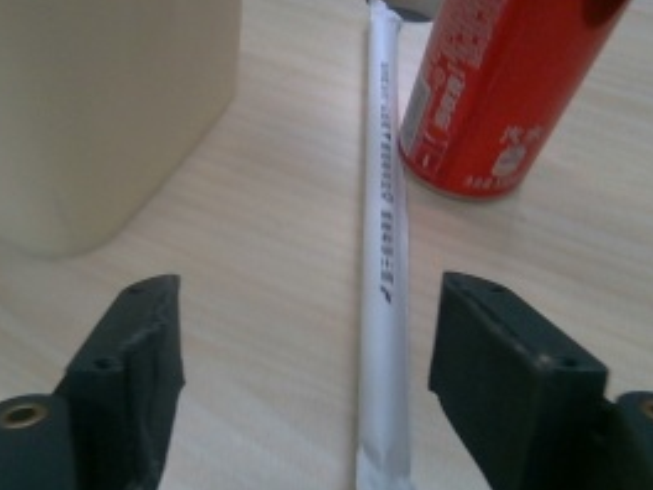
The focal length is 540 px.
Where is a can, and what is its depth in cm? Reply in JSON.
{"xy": [523, 28], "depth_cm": 16.4}
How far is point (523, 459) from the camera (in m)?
0.074
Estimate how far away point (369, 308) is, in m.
0.195
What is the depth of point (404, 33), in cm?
29.9
